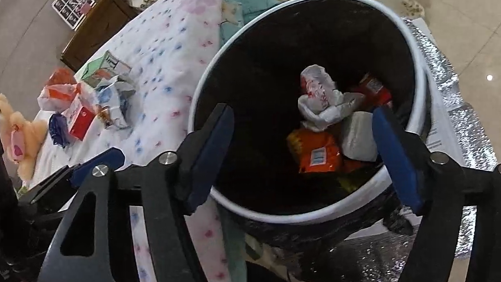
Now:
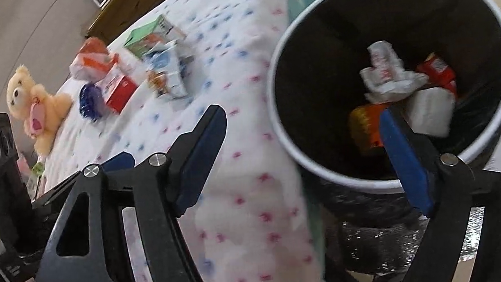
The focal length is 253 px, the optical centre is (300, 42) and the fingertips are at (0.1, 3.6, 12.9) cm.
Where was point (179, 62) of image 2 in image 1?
[120, 96]
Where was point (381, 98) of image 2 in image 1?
[321, 123]
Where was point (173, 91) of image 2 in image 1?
[116, 123]
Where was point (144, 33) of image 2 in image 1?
[95, 68]
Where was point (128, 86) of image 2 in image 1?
[87, 116]
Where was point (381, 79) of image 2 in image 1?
[320, 104]
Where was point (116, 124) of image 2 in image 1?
[80, 150]
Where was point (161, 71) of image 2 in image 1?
[105, 105]
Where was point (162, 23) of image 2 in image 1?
[109, 58]
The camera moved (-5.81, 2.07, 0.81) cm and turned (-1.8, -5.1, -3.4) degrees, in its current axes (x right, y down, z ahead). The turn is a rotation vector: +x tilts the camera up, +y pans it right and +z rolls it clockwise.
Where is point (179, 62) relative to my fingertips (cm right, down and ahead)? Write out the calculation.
In image 1: (120, 96)
Lens distortion: too large to triangulate
Depth ≈ 22.8 cm
Right of the camera ≈ -11.9 cm
Down from the camera ≈ 2.0 cm
From the fingertips = (right, down, depth) - fingertips = (-11.9, 2.0, 22.8) - (0.1, 3.6, 12.9) = (-12.0, -1.6, 9.9) cm
Is that point where the fingertips would close? no
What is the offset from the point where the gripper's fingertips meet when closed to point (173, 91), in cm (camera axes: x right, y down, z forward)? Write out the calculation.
In image 1: (116, 123)
Lens distortion: too large to triangulate
Depth ≈ 21.6 cm
Right of the camera ≈ -12.2 cm
Down from the camera ≈ 4.7 cm
From the fingertips = (right, down, depth) - fingertips = (-12.2, 4.7, 21.6) - (0.1, 3.6, 12.9) = (-12.3, 1.1, 8.7) cm
Is that point where the fingertips would close? no
